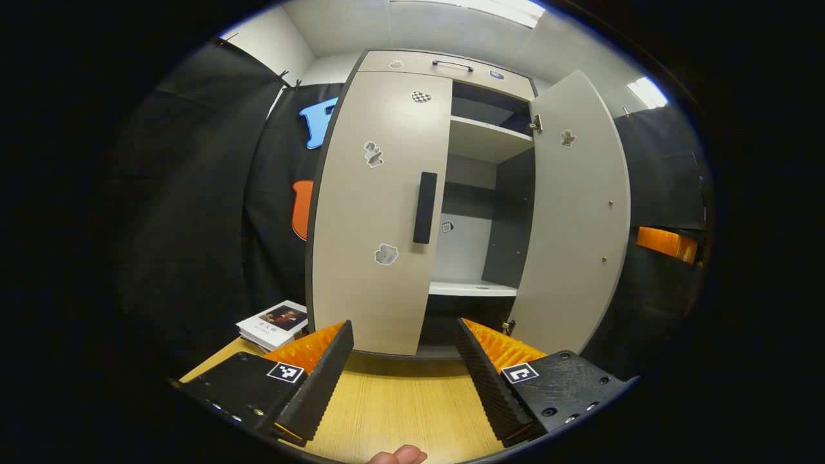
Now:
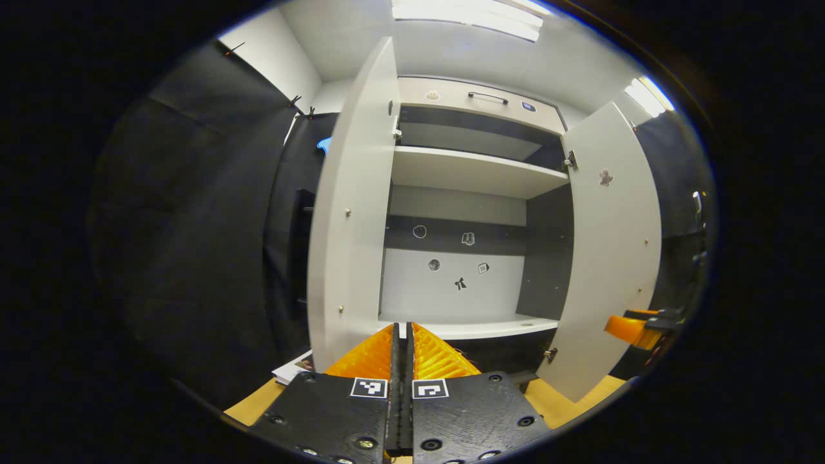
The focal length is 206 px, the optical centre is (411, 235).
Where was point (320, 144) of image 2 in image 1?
[302, 112]
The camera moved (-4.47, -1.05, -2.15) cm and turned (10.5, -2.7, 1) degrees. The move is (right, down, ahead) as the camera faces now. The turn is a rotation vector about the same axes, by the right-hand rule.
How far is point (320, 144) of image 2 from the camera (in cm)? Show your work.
Same point in image 1: (302, 112)
Lens distortion: too large to triangulate
Estimated depth ≈ 70.2 cm
